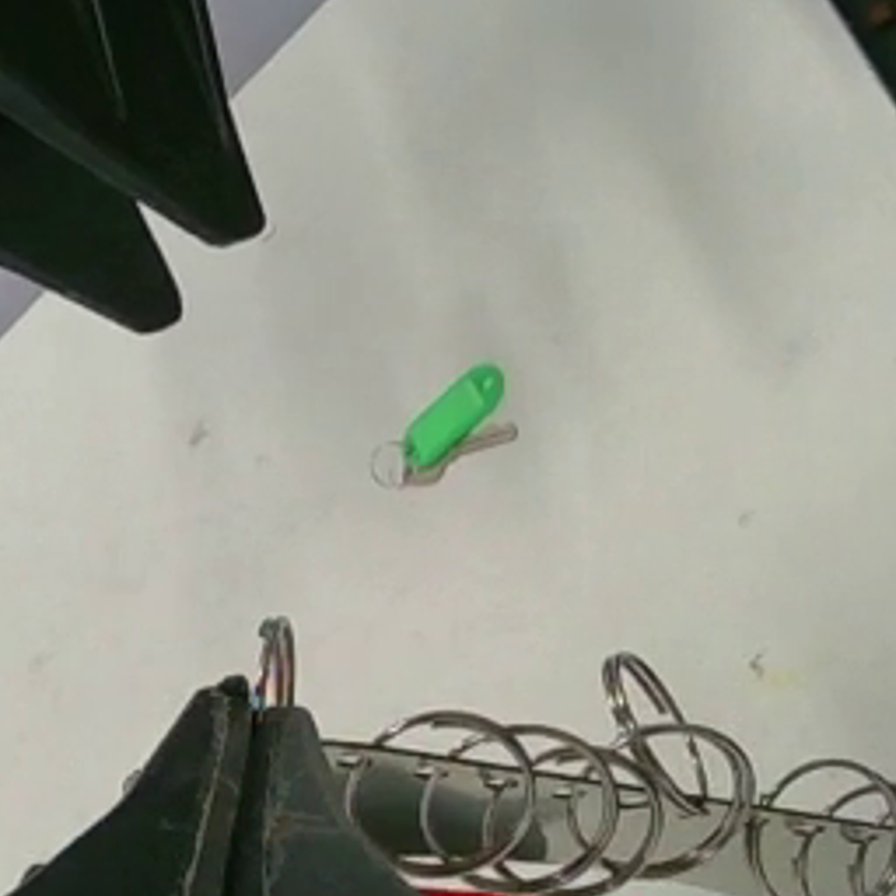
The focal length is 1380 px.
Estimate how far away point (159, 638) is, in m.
0.616
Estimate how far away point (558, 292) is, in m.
0.500
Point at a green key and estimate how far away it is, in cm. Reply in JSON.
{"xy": [453, 418], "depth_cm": 51.4}
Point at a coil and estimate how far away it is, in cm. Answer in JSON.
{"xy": [512, 810], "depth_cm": 17.3}
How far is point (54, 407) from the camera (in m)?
0.749
